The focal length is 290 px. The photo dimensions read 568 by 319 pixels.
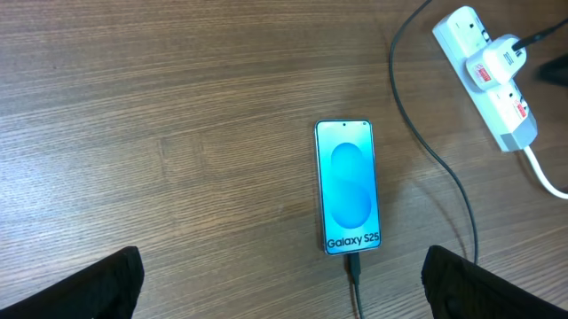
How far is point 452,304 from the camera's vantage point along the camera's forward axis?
8.1cm

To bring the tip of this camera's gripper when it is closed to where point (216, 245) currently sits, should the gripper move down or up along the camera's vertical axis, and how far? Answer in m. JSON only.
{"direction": "down", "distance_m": 0.050}

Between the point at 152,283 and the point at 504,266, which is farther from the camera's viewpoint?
the point at 504,266

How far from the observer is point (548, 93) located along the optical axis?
1.456ft

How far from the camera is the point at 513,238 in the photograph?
39.6cm

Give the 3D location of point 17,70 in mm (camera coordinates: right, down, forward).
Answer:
(-230, -78, 246)

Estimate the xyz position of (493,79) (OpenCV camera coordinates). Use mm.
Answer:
(255, -99, 347)

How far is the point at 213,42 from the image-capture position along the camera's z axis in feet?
0.975

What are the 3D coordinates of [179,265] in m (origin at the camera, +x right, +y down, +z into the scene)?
(-0.098, 0.099, 0.270)

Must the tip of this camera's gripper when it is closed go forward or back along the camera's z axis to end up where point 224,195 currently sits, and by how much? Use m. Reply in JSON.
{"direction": "forward", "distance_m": 0.192}

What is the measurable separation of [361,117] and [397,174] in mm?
82

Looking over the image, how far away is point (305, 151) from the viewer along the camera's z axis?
0.316 m

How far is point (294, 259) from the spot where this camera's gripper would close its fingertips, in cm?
21.9

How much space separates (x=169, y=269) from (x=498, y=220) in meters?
0.420

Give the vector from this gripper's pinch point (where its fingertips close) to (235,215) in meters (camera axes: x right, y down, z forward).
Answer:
(-0.048, 0.022, 0.193)

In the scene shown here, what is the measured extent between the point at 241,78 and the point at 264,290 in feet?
0.721

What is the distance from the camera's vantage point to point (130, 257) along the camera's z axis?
0.088m

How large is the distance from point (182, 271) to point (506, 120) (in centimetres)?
43.7

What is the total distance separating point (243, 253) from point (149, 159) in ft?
0.423

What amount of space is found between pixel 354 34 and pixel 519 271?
39.4cm

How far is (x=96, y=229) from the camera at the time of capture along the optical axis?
253 millimetres

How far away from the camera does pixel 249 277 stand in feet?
0.943

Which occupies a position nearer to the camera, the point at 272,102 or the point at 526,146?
the point at 272,102

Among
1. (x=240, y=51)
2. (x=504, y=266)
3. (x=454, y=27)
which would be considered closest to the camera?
(x=240, y=51)

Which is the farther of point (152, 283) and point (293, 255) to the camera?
point (293, 255)

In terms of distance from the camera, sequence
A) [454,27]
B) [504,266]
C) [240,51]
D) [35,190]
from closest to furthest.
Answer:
[35,190], [240,51], [454,27], [504,266]

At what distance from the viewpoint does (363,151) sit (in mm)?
329
